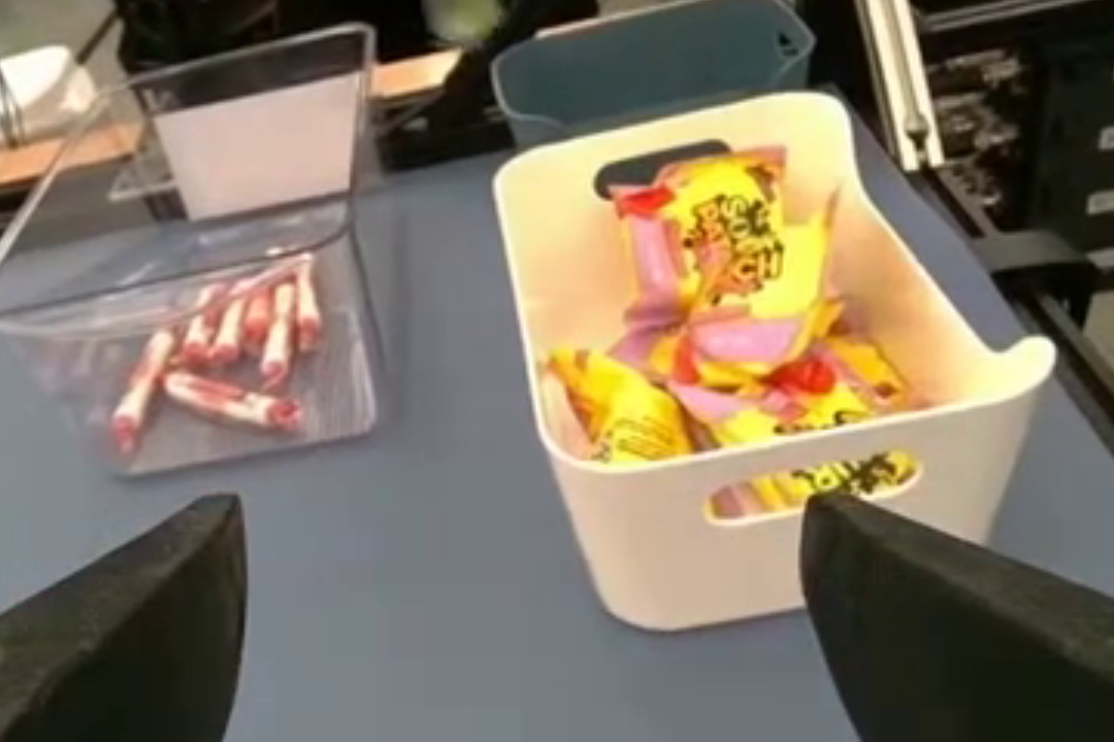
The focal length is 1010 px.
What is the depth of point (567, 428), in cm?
33.5
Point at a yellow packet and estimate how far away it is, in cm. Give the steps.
Location: (626, 409)
Edges: (581, 421), (654, 387)
Apparent size = √((654 − 581)² + (421 − 387)²) = 81 px
Real size ≈ 2.7 cm
Distance from the camera = focal length × real size / apparent size = 1010 × 2.7 / 81 = 33.7 cm
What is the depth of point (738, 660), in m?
0.303
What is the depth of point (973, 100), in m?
0.590
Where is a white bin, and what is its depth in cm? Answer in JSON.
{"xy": [688, 570], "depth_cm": 29.0}
